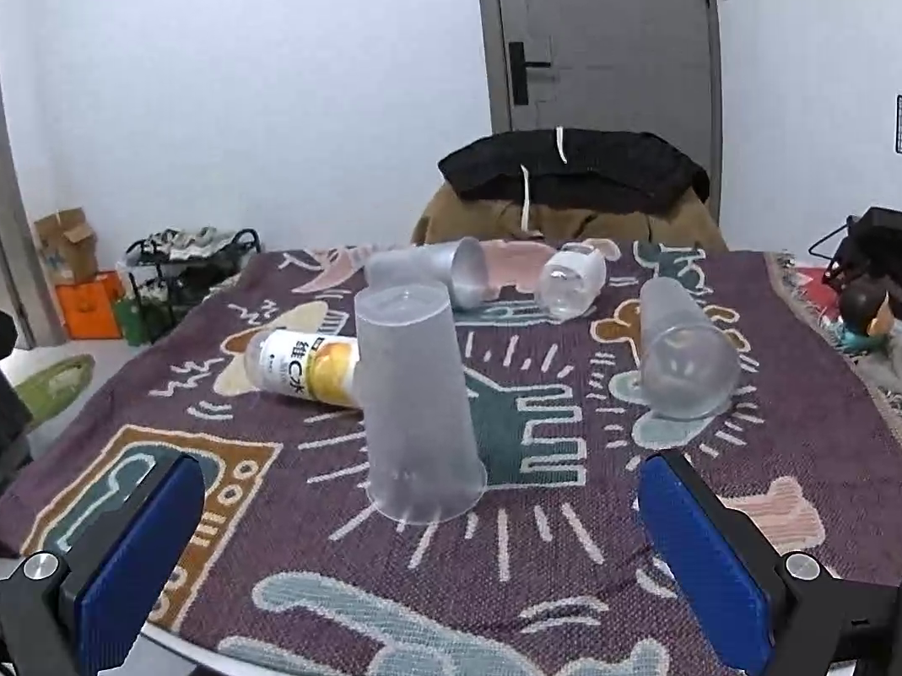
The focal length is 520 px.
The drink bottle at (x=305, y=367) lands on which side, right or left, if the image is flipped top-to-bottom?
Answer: left
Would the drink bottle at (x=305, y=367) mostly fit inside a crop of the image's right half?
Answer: no
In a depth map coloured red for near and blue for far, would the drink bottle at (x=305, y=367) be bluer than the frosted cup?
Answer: yes
